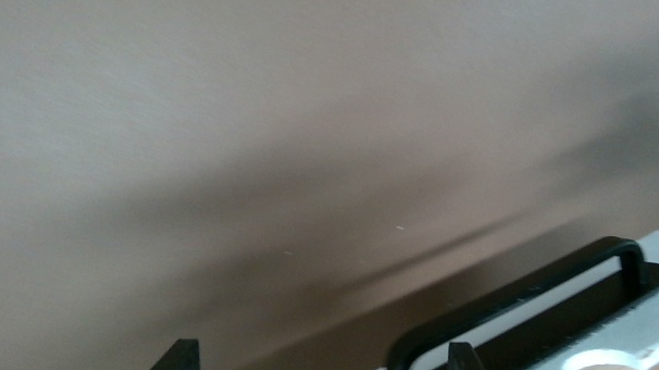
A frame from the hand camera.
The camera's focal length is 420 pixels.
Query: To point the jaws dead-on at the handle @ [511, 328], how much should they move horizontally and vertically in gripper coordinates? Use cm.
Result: It's 10.3 centimetres to the right and 2.4 centimetres down in the gripper's frame.
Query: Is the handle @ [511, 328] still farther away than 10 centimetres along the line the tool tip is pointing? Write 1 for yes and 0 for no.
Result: 0
